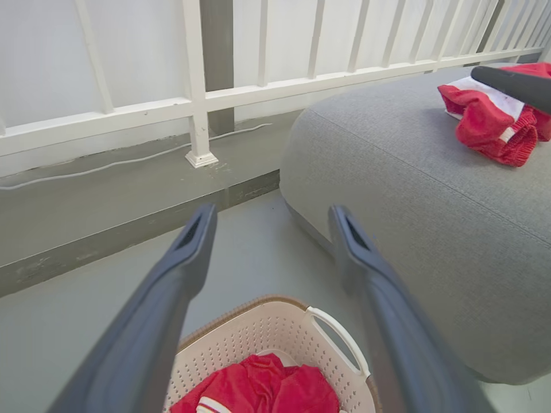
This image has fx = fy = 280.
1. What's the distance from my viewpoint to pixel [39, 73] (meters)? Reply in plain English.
Pixel [39, 73] is at a depth of 0.631 meters.
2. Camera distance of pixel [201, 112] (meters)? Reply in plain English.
In camera coordinates, pixel [201, 112] has a depth of 0.693 meters.
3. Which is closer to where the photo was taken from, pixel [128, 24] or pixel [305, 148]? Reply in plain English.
Of pixel [128, 24] and pixel [305, 148], the camera is closer to pixel [305, 148].
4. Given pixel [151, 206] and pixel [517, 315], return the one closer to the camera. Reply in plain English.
For pixel [151, 206] versus pixel [517, 315], closer to the camera is pixel [517, 315].
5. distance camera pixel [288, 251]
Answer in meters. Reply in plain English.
In this image, the depth of pixel [288, 251] is roughly 0.671 meters.
